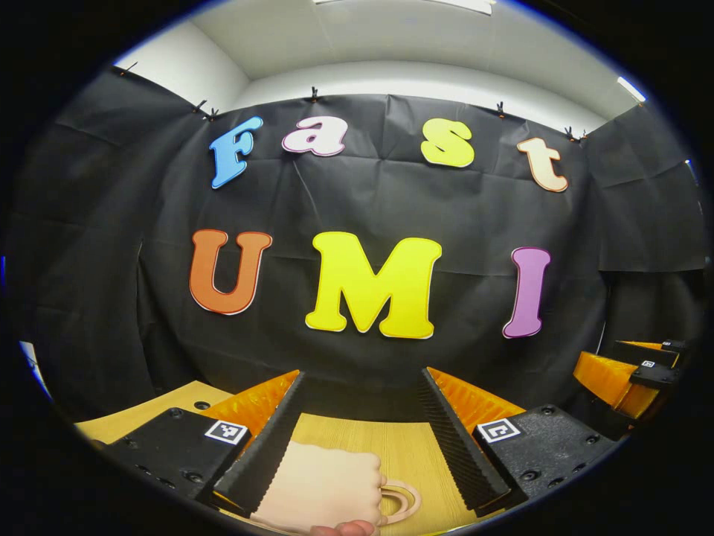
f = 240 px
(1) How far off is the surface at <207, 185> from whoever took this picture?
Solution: Roughly 0.683 meters.
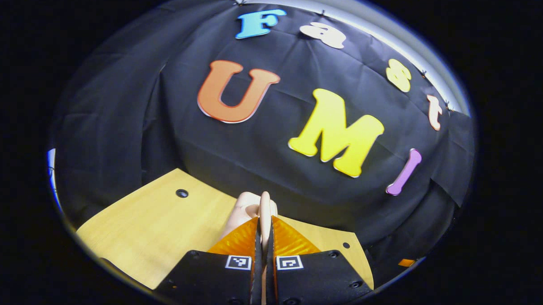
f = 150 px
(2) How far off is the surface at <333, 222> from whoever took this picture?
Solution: Roughly 0.572 meters.
